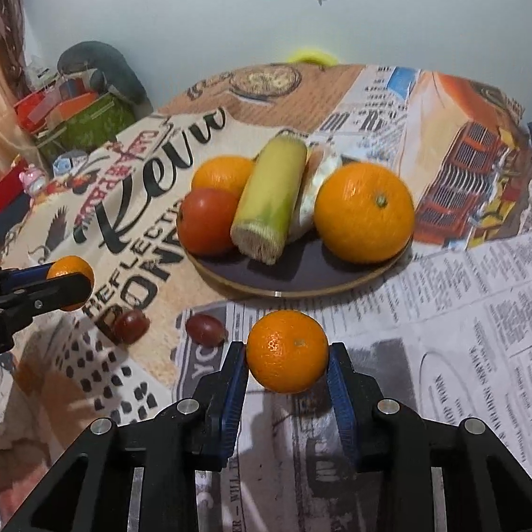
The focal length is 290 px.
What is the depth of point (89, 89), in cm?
99.4
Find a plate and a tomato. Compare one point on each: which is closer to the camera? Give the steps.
Plate: pixel (307, 269), depth ≈ 20.3 cm
Tomato: pixel (207, 210), depth ≈ 18.3 cm
Comparison: 18.3 < 20.3
Answer: tomato
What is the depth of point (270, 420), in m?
0.148
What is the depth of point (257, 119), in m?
0.390
